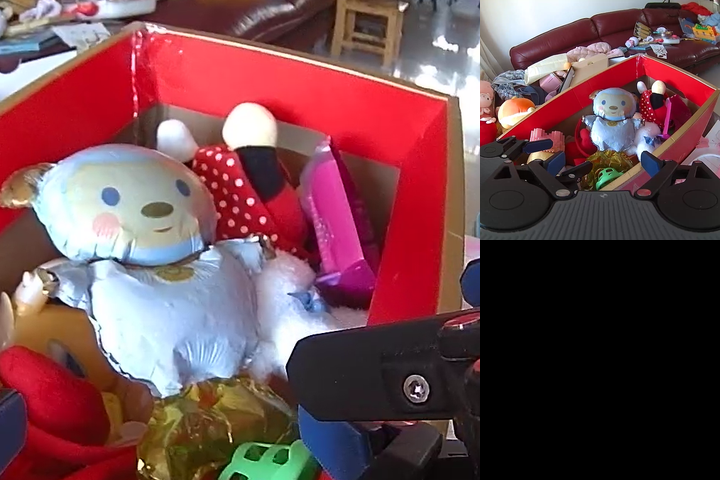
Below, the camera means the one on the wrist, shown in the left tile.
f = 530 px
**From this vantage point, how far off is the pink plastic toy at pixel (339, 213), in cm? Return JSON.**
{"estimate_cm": 30.2}

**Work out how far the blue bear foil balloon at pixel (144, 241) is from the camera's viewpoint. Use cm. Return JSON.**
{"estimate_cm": 26.1}

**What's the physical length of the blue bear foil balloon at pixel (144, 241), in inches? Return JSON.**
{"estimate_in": 3.9}

